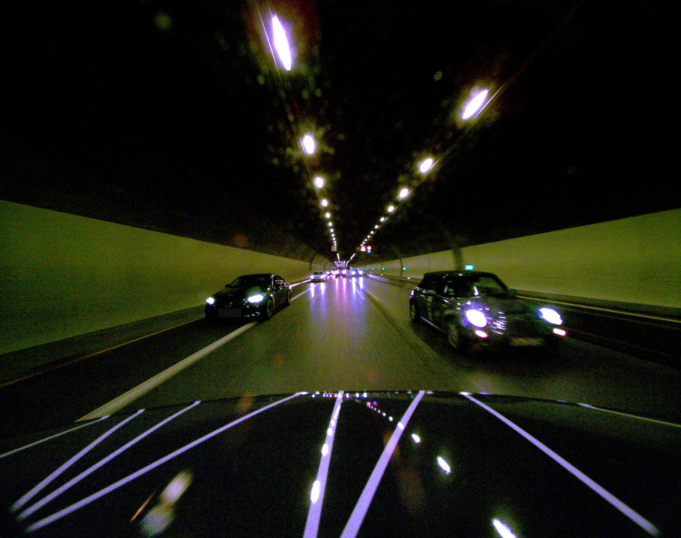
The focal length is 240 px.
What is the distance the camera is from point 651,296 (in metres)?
7.68

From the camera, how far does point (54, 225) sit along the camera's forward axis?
5.54m

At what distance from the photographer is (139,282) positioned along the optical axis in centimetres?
797

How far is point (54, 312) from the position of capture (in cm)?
554

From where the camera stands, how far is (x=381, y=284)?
77.9 feet

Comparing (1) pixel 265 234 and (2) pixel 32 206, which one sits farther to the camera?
(1) pixel 265 234

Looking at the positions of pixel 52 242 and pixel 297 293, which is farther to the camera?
pixel 297 293

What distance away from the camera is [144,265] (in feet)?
26.8

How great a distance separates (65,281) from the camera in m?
5.84

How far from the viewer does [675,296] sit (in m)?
7.16

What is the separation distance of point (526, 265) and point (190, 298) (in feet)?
55.7

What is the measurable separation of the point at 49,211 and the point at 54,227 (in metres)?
0.40

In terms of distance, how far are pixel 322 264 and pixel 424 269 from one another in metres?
50.5

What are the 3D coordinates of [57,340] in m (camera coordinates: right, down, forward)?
(-6.43, 1.57, 5.41)

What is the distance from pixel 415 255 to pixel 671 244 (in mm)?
25201

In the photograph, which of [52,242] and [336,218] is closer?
[52,242]

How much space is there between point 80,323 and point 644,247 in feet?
55.1

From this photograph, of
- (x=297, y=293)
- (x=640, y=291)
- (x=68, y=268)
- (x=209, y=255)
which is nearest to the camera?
(x=68, y=268)

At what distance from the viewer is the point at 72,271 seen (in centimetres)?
601

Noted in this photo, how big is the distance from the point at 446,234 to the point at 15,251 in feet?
74.4

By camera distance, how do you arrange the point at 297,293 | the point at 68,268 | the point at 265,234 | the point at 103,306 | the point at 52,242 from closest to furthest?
the point at 52,242, the point at 68,268, the point at 103,306, the point at 297,293, the point at 265,234

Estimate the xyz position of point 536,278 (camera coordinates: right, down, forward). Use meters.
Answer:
(10.08, 0.36, 12.37)

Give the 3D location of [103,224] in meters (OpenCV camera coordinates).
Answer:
(-6.58, -1.30, 6.60)
